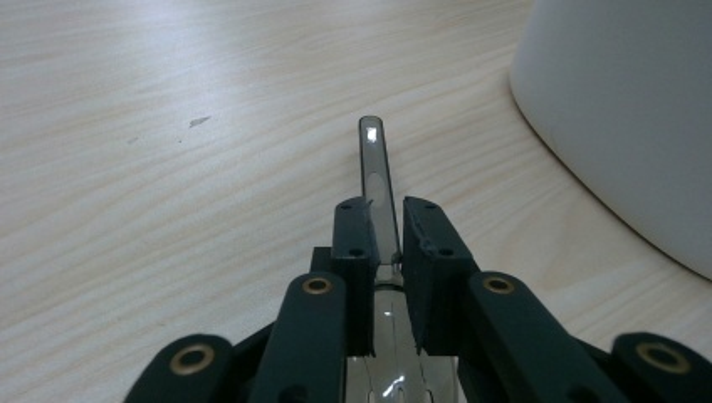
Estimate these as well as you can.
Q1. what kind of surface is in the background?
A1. a light wood-grain tabletop

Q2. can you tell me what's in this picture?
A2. a black robot gripper is holding a clear, slightly smoky tube-like object above a light wood-grain surface, with a big pale rounded object off to the right.

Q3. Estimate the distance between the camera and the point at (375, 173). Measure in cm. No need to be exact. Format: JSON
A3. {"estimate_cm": 14}

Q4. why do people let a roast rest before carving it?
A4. resting lets the juices settle back into the meat so fewer run out when you cut it.

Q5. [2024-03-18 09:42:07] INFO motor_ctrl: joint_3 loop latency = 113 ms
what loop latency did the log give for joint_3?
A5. the log gave a loop latency of 113 ms for joint_3.

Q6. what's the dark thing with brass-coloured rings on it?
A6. a robot gripper

